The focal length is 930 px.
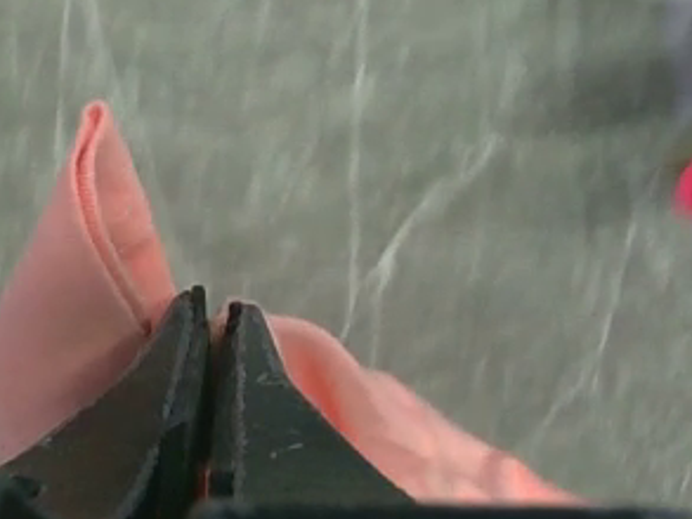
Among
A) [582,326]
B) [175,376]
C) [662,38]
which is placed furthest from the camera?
[662,38]

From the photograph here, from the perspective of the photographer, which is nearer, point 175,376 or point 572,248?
point 175,376

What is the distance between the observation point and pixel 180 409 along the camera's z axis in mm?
98

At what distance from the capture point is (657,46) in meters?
0.828

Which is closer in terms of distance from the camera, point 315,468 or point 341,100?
point 315,468

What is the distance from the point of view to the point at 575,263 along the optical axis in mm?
716

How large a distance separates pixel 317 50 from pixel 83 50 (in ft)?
0.526

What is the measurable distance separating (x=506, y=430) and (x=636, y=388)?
152mm

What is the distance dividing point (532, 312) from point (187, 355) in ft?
1.914

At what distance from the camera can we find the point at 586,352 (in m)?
0.712

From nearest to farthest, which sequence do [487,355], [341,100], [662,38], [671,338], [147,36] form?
[147,36] < [341,100] < [487,355] < [671,338] < [662,38]

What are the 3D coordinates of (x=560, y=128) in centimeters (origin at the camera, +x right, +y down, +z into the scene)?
(16.5, -10.2, 72.6)

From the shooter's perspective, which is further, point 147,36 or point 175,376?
point 147,36

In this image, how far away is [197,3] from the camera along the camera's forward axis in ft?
1.733

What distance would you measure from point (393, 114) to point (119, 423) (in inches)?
21.21

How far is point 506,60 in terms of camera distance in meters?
0.696

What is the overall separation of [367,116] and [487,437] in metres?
0.228

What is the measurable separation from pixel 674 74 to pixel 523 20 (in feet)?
0.654

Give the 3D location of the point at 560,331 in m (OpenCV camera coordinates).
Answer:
(0.156, 0.052, 0.696)

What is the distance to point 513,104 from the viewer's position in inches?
27.37

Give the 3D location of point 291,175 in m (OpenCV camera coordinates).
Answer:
(-0.033, -0.051, 0.557)

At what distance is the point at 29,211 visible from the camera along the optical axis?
1.479ft

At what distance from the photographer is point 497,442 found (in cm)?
64.0
